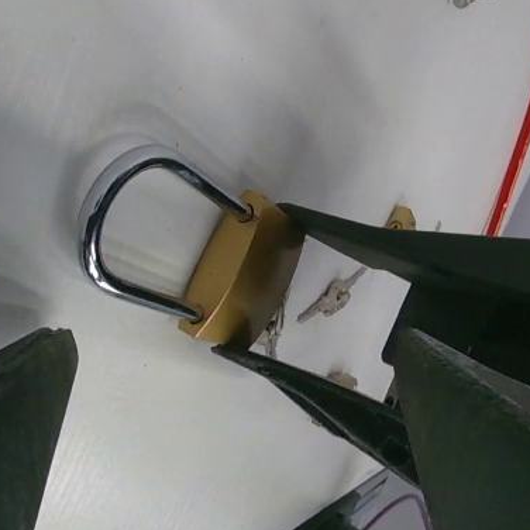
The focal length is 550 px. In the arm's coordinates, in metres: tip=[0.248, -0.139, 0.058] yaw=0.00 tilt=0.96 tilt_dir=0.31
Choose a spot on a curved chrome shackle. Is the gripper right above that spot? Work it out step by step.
Curved chrome shackle: pixel (92, 227)
Spot straight below the gripper: (127, 284)
Error right in the picture ~ -0.008 m
Error up in the picture ~ 0.023 m
Picture right, in the arm's axes = (cos(yaw), sin(yaw)) = (cos(0.00), sin(0.00)) = (1.000, 0.000)
Picture up, in the arm's axes = (-sin(yaw), cos(yaw)) = (0.000, 1.000)
Move = error right * picture right + error up * picture up = -0.008 * (1.000, 0.000) + 0.023 * (0.000, 1.000) = (-0.008, 0.023) m
Goal = tip + move = (0.248, -0.139) + (-0.008, 0.023) = (0.240, -0.116) m
Distance to move = sqrt((-0.008)**2 + 0.023**2) = 0.024 m
Lined up (within 0.02 m)? 0.024 >= 0.02, so no
